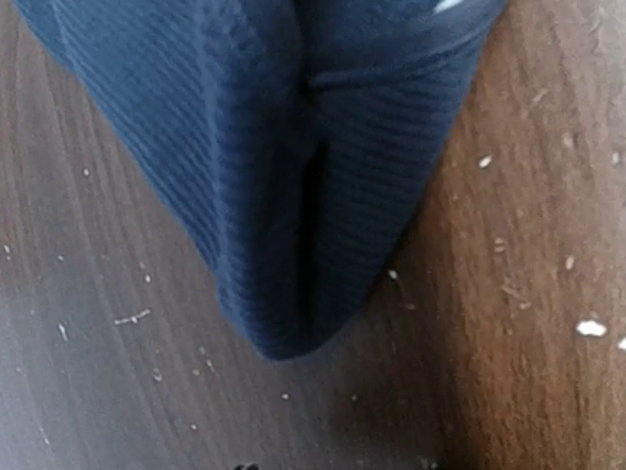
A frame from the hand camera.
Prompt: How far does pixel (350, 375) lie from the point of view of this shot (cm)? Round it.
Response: 10 centimetres

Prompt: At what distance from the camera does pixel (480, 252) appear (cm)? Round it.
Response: 8 centimetres

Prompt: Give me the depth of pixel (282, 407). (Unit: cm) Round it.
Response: 11 centimetres

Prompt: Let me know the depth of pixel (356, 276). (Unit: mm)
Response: 91 millimetres

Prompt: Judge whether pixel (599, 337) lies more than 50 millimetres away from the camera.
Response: Yep

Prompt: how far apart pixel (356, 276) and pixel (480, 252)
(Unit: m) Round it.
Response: 0.02 metres

